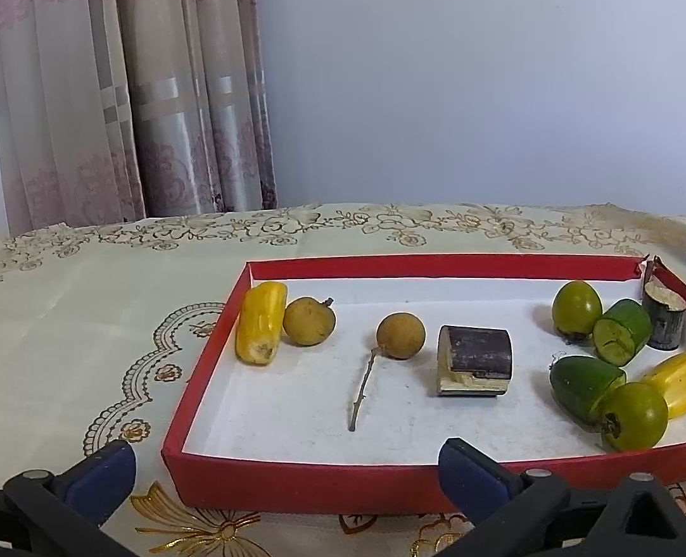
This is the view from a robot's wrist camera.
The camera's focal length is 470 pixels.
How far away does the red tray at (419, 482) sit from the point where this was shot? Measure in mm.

161 millimeters.

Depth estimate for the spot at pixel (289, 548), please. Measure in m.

0.160 meters.

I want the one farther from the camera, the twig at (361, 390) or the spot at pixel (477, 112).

The spot at pixel (477, 112).

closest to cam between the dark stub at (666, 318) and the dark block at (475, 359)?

The dark block.

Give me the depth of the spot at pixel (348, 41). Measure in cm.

107.5 centimeters.

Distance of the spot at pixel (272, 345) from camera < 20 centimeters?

No.

